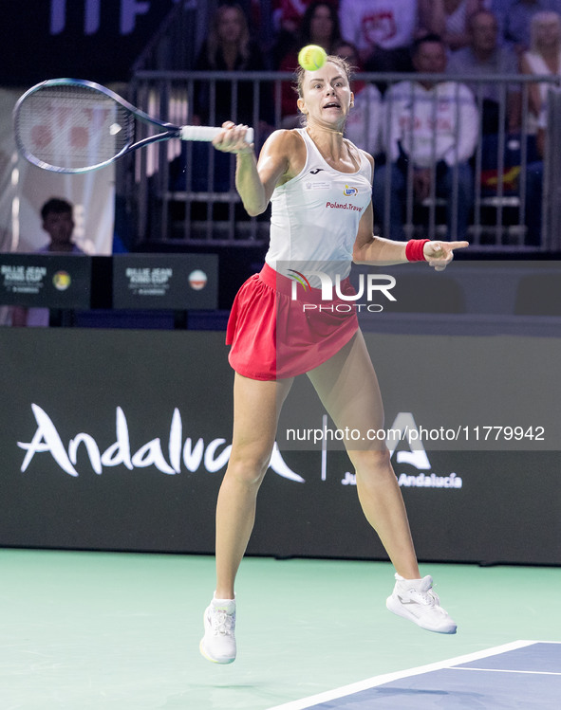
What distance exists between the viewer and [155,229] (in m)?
16.8

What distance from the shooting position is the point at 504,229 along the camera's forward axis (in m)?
16.5

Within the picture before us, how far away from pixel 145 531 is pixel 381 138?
5.47m

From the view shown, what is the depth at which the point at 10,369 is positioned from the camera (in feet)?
38.5

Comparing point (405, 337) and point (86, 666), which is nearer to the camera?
point (86, 666)

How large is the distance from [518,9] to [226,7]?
2114 millimetres

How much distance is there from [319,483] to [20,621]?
2.71 meters

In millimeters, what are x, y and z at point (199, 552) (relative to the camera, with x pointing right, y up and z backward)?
(-379, -928, -11508)

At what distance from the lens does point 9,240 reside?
56.4 feet

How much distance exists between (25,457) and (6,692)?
15.4ft

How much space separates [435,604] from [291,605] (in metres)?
2.38

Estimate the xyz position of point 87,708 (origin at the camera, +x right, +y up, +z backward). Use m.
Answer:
(-0.53, -0.97, -6.68)

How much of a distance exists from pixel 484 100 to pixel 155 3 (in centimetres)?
260

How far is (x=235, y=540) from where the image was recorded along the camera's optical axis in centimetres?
733

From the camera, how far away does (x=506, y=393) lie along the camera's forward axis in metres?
11.1

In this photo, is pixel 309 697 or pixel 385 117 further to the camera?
pixel 385 117

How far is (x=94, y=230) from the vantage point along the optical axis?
17016 mm

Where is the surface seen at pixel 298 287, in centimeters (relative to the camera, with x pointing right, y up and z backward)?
(5, 20, -738)

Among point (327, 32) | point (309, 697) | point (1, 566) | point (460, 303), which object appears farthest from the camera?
point (327, 32)

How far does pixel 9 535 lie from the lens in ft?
38.5

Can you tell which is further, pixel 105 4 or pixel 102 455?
pixel 105 4

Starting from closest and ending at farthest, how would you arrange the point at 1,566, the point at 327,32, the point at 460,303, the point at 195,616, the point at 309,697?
the point at 309,697 → the point at 195,616 → the point at 1,566 → the point at 460,303 → the point at 327,32

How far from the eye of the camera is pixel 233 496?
7.31 metres
